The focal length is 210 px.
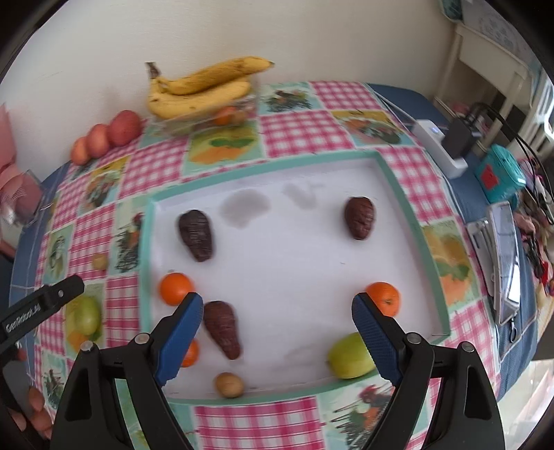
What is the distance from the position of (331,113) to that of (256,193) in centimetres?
21.7

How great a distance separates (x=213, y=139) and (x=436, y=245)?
0.348 metres

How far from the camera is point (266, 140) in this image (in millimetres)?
281

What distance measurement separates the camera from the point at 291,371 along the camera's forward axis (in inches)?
6.56

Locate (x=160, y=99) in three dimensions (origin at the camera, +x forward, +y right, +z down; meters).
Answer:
(0.244, -0.180, -0.216)

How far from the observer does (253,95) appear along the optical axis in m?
0.253

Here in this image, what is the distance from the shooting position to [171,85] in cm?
25.1

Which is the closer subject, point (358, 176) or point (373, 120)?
point (358, 176)

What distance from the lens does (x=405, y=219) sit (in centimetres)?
20.5

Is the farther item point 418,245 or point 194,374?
point 418,245

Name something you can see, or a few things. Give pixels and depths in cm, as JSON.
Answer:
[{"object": "white tray", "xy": [294, 263], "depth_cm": 20.8}, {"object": "green apple", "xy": [348, 358], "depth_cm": 13.9}]

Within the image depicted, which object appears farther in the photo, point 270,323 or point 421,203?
point 421,203

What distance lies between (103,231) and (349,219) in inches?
13.50

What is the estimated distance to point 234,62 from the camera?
0.245 m

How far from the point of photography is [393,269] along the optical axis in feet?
0.649

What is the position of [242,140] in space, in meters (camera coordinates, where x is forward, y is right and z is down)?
(0.287, -0.049, -0.143)

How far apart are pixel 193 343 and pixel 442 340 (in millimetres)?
235

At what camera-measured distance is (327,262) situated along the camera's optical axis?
207 millimetres
